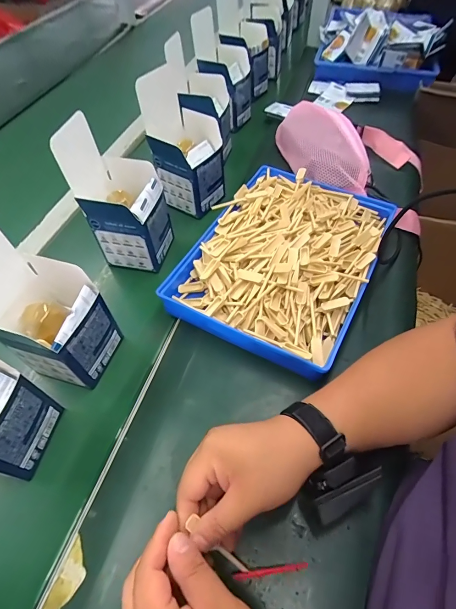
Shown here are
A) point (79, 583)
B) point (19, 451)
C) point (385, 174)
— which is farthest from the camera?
point (385, 174)

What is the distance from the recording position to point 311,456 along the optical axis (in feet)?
0.888

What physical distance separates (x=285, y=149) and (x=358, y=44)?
1.303ft

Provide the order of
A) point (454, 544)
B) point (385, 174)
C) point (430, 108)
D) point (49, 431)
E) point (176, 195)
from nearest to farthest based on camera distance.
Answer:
point (454, 544), point (49, 431), point (176, 195), point (385, 174), point (430, 108)

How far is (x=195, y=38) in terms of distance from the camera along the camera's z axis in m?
0.667

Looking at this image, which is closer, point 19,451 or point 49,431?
point 19,451

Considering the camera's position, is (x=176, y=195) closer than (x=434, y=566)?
No

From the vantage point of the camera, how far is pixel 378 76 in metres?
0.800

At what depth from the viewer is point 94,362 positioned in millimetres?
391

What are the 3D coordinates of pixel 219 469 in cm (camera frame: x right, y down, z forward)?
(-0.7, 13.2, 26.1)

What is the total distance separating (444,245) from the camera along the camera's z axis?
834 millimetres

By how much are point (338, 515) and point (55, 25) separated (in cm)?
137.6

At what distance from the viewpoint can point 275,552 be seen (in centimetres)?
29.7

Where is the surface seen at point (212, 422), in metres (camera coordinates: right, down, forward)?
(-0.017, 0.133, 0.368)

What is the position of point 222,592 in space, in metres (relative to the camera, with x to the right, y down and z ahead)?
(-0.004, 0.200, 0.219)

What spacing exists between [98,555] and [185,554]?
0.123m

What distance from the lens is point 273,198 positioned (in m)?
0.517

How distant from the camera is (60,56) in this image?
1101 millimetres

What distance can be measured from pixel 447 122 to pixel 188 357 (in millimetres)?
850

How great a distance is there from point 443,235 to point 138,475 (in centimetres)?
84.9

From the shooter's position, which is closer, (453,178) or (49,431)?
(49,431)

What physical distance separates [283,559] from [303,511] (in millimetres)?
45

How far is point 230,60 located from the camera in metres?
0.705
